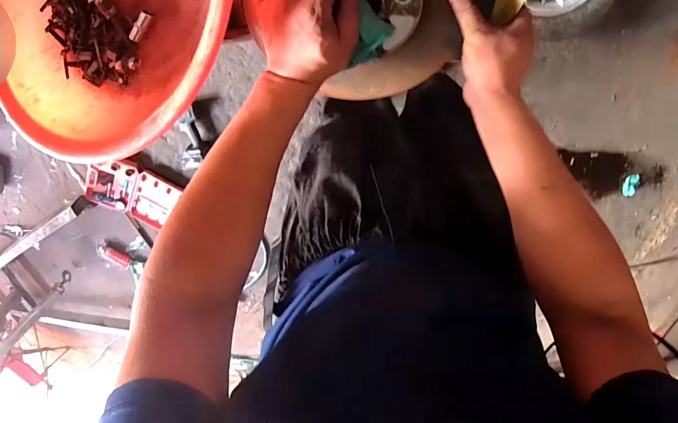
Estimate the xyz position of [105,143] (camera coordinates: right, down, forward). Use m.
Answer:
(-0.264, -0.081, 0.392)

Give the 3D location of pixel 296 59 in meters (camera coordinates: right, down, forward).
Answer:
(-0.044, -0.150, 0.374)

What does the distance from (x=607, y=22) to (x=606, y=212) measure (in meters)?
0.925

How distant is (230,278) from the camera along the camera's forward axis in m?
0.354

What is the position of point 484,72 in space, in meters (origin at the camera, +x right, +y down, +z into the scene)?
(0.142, -0.143, 0.367)

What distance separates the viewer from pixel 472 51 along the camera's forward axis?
377mm

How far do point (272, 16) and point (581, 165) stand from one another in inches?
56.69

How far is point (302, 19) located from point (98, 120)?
0.965ft

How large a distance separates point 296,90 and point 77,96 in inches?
13.33

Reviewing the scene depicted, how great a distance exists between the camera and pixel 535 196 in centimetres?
34.9

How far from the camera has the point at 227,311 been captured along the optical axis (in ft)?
1.145

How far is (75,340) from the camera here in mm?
2630

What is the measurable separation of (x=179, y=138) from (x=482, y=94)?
1286 mm

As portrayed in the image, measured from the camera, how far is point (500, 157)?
0.378 metres

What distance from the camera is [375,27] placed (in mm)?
381

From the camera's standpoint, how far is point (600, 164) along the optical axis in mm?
1349

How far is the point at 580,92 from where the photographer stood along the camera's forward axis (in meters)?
1.151
